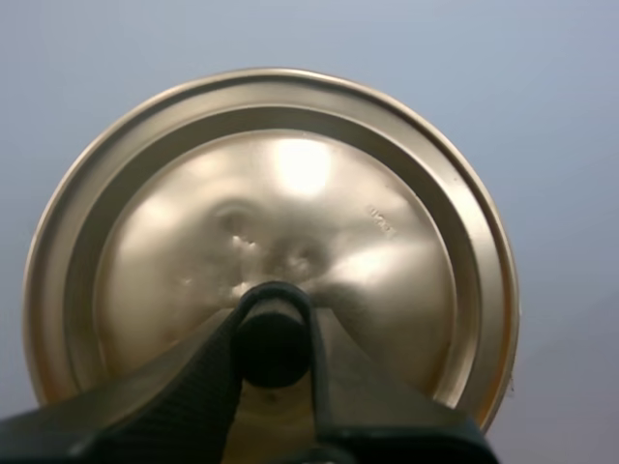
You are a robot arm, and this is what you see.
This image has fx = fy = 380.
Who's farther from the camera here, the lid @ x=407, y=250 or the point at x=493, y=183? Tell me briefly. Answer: The point at x=493, y=183, by depth.
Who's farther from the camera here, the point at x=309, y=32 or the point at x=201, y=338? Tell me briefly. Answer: The point at x=309, y=32, by depth.
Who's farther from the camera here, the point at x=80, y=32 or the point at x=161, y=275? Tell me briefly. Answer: The point at x=80, y=32, by depth.
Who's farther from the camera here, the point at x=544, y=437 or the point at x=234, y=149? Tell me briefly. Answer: The point at x=544, y=437, by depth.
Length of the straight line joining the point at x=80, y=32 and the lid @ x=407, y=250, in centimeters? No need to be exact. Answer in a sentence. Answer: It comes to 34 centimeters.
